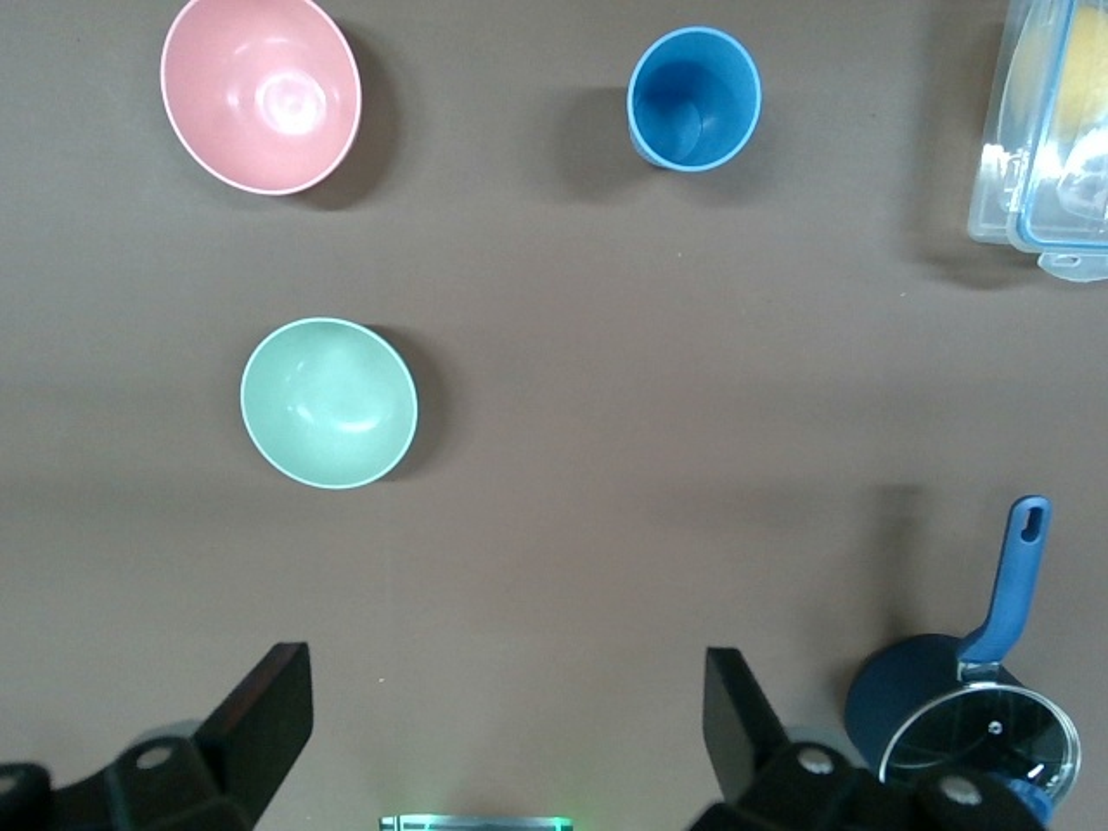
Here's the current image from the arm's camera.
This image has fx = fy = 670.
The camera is 486 mm above the table.
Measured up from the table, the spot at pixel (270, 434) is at 15 mm.
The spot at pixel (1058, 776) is 77 mm above the table.
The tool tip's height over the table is 344 mm.
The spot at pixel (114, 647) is 0 mm above the table.
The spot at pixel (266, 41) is 26 mm above the table.
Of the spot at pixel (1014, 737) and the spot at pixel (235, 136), the spot at pixel (235, 136) is lower.
